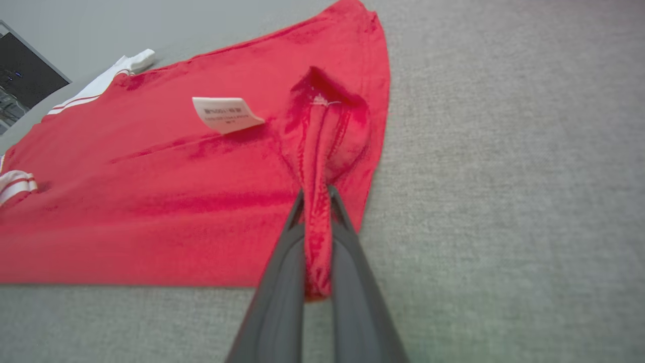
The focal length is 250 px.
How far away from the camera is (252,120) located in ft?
0.47

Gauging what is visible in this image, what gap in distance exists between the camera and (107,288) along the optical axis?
5.06 inches

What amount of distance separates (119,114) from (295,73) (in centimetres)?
17.8

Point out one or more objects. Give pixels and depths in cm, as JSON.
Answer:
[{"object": "garment", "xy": [150, 191], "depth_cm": 14.5}, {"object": "white label", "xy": [224, 114], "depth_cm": 14.0}]

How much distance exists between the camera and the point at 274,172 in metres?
0.13

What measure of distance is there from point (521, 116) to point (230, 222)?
0.15 m

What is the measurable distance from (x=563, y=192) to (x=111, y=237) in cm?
22.1

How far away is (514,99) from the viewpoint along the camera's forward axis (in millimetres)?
119

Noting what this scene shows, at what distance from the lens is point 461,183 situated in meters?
0.10

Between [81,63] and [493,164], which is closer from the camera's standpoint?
[493,164]

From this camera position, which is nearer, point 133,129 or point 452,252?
point 452,252

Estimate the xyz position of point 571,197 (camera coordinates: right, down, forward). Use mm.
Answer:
(95, 7, 90)

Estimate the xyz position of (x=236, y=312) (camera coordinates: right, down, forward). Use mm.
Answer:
(-36, 57, 103)

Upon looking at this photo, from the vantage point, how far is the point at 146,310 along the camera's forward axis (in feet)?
0.38

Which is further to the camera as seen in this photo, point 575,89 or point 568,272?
point 575,89

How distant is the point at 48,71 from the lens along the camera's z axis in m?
0.85

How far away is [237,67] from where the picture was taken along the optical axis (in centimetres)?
20.4

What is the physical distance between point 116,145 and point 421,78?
0.23 m
